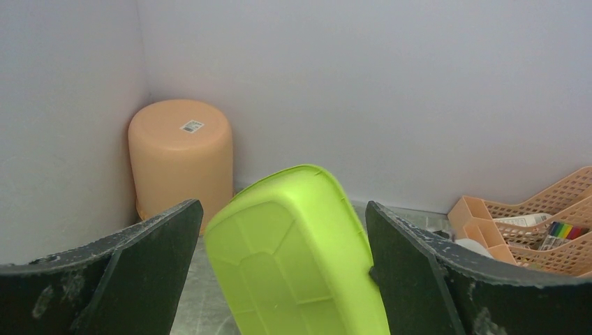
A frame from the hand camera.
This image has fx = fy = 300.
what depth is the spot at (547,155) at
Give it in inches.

approximately 30.6 inches

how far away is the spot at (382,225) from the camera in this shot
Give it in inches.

approximately 4.7 inches

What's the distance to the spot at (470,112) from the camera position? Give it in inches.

approximately 27.8 inches

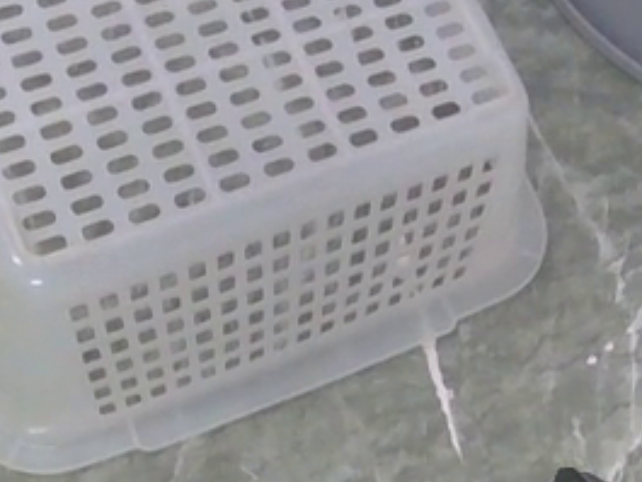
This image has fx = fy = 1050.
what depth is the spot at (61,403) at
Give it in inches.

approximately 14.8 inches

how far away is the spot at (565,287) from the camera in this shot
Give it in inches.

approximately 18.3 inches

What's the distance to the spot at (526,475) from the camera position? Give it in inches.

approximately 16.9 inches

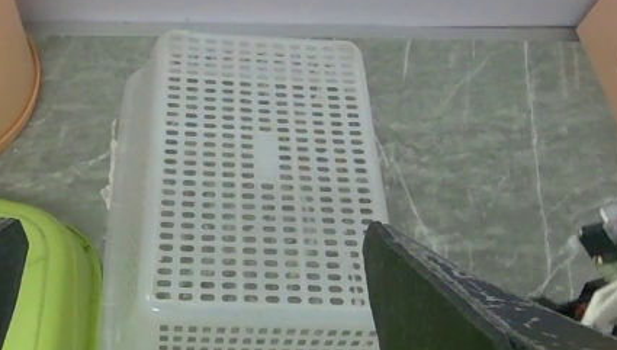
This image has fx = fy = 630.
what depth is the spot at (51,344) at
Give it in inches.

approximately 17.0 inches

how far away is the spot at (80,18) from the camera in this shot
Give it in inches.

approximately 27.1 inches

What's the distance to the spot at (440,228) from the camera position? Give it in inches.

approximately 25.3 inches

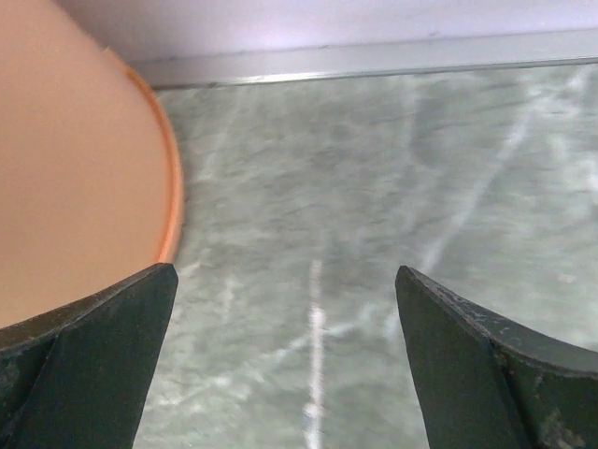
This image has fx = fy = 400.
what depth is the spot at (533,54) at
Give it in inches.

approximately 9.6 inches

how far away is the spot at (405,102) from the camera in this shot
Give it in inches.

approximately 9.7 inches

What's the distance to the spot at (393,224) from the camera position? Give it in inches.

approximately 9.1 inches

